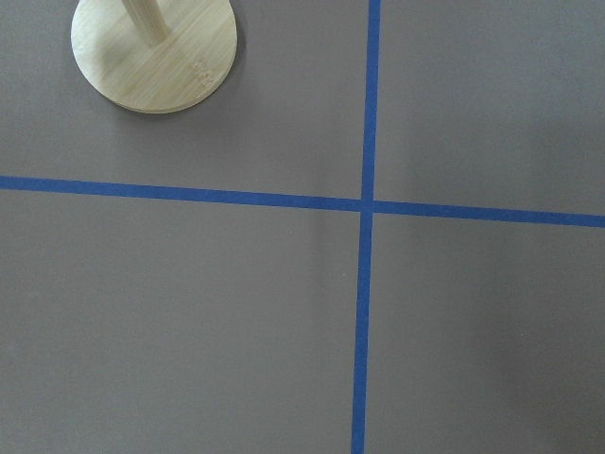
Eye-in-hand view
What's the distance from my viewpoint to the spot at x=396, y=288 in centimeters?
The distance from the camera to the spot at x=396, y=288 comes out to 35.1 centimeters.
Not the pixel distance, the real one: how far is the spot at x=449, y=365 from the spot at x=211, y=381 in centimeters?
The Euclidean distance from the spot at x=449, y=365 to the spot at x=211, y=381 measures 18.6 centimeters.
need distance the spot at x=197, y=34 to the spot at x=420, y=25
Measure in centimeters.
A string stretched from the spot at x=197, y=34 to the spot at x=420, y=25 would measure 18.5 centimeters.
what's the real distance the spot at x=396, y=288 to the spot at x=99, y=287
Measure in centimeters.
The direct distance between the spot at x=396, y=288 and the spot at x=99, y=287 works out to 23.0 centimeters.
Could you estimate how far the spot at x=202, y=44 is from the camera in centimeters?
Relative to the camera, the spot at x=202, y=44 sits at a depth of 34.6 centimeters.
